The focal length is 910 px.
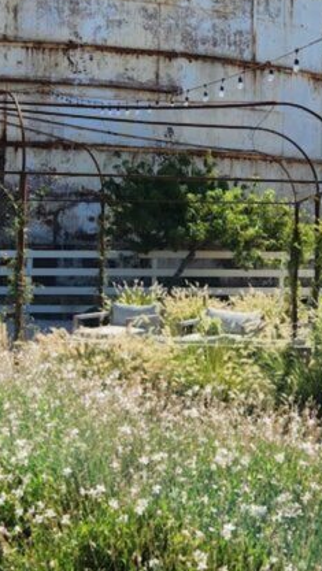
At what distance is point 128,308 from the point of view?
1252 cm

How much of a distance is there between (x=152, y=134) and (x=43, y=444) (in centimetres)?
1528

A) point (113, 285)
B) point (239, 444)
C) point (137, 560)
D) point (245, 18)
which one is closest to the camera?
point (137, 560)

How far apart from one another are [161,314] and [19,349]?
9.07 feet

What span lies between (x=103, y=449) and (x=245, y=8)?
674 inches

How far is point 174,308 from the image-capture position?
11.9 m

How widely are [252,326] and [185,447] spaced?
17.5 feet

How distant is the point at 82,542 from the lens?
387cm

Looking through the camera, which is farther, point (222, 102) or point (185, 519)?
point (222, 102)

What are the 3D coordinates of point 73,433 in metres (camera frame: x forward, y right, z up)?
(4.83, -0.44, -0.75)

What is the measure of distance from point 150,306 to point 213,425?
7183mm

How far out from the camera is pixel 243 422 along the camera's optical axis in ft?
18.4

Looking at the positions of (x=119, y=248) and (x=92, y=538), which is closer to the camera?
(x=92, y=538)

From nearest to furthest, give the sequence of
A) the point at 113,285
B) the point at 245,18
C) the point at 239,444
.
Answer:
the point at 239,444 < the point at 113,285 < the point at 245,18

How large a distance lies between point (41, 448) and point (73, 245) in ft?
47.4

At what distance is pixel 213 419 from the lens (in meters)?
5.44

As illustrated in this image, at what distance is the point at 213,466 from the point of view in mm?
4552

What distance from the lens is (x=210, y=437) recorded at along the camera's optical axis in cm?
509

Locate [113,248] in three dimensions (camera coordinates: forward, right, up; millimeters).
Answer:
(18408, -951, 759)

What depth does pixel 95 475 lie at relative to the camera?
14.5ft

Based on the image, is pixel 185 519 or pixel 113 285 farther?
pixel 113 285

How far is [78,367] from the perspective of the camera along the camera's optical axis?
25.9 ft

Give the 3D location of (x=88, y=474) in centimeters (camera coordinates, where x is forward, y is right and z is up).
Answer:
(448, -34, -89)
